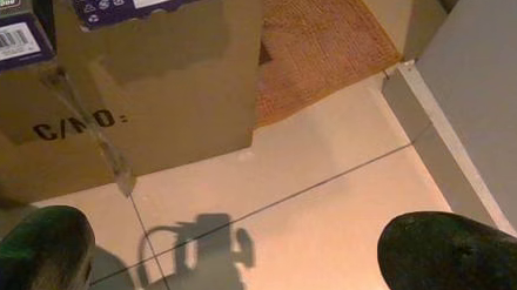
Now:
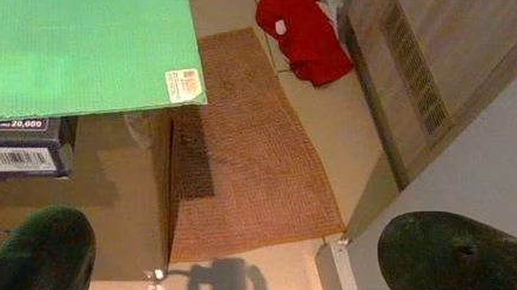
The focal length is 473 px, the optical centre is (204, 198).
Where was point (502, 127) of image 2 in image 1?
out of view
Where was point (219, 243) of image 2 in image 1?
[289, 101]
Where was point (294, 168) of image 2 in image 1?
[338, 14]
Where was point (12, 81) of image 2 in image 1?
out of view
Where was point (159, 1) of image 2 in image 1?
out of view
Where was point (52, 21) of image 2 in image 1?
out of view
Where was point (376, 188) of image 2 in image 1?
[421, 12]
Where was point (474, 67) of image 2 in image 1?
out of view
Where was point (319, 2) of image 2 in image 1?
out of view
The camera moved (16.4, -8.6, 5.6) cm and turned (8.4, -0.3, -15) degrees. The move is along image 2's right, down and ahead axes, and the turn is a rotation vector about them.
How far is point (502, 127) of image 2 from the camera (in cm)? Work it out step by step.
In image 1: out of view, so can't triangulate
Depth by eye ≈ 40.9 cm
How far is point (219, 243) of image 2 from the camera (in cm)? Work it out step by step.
In image 1: (289, 101)
Lens distortion: small
Corrected for the turn = (289, 101) rotated by (-8.4, 0.3, 15) degrees = (303, 196)
Shift in x = 303 - 219 = 84 px
Pixels from centre = 303 - 204 = 99 px
Depth = (focal length * move right - pixels from centre * move ahead) / shift = (473 * 16.4 - 99 * 5.6) / 84 = (7757.2 - 554.4) / 84 = 7202.8 / 84 = 85.7 cm
